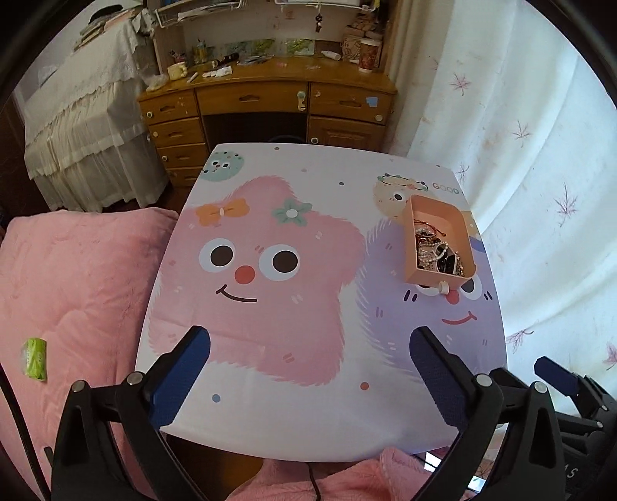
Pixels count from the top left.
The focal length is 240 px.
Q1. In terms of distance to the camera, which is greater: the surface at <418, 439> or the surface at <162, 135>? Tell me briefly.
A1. The surface at <162, 135>, I'd say.

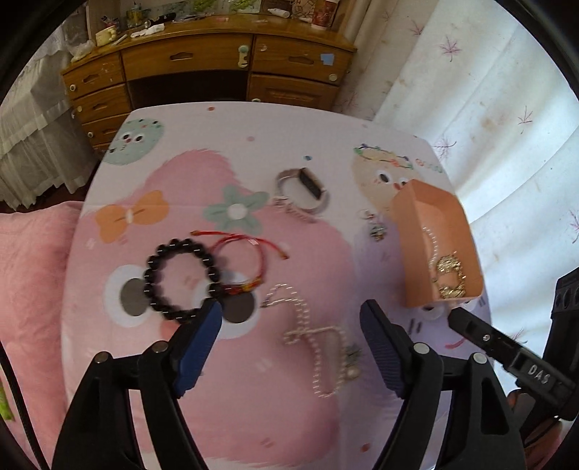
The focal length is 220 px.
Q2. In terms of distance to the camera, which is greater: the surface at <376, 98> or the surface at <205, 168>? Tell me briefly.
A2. The surface at <376, 98>, I'd say.

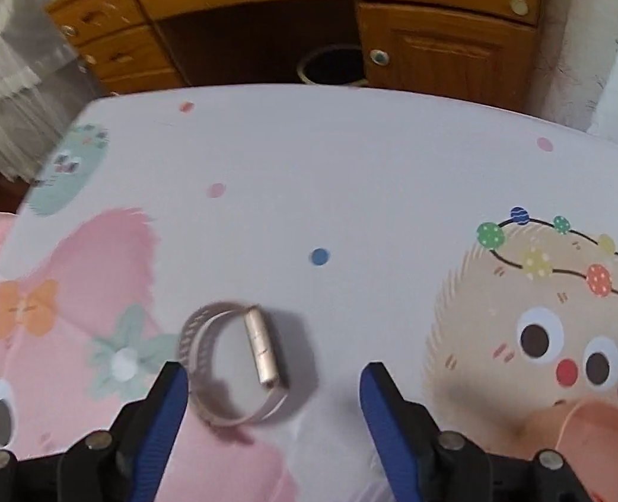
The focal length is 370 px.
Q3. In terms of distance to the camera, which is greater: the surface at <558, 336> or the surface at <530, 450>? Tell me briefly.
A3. The surface at <558, 336>, I'd say.

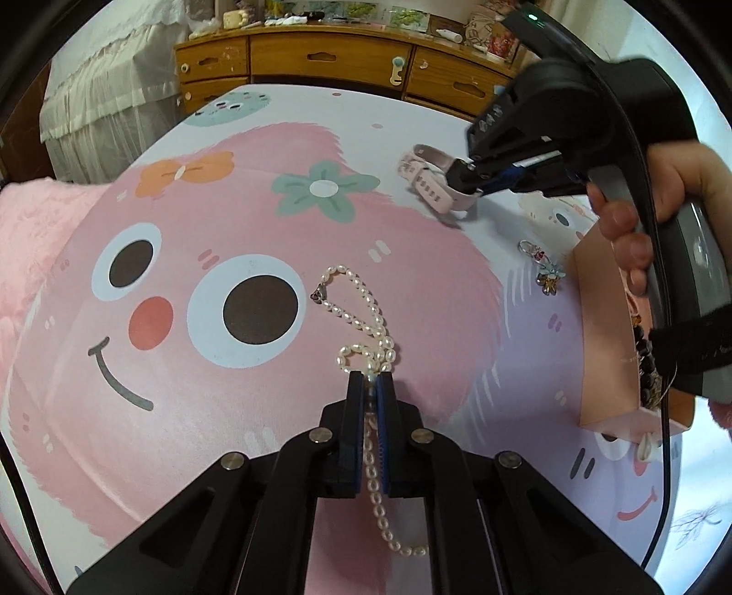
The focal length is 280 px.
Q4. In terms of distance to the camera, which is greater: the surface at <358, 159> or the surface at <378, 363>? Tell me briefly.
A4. The surface at <358, 159>, I'd say.

